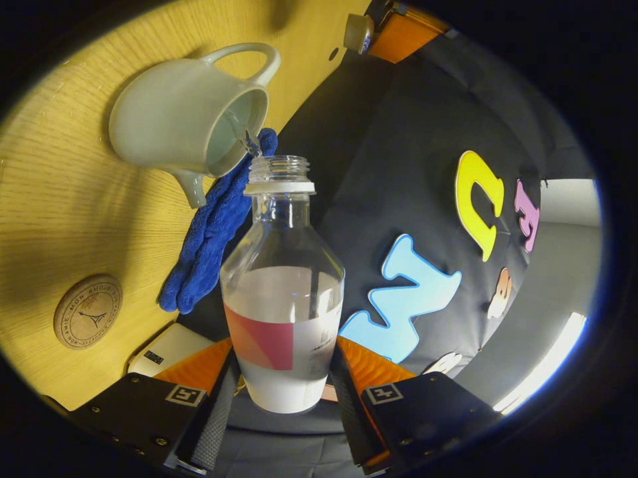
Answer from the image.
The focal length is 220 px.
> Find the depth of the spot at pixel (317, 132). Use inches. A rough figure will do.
about 17 inches
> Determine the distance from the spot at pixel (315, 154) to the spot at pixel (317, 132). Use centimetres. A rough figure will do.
about 7 centimetres
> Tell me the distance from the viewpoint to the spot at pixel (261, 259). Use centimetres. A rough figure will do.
about 8 centimetres
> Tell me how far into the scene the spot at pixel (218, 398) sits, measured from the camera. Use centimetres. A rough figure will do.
about 5 centimetres
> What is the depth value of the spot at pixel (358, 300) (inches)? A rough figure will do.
about 19 inches
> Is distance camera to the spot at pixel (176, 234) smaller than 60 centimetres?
yep
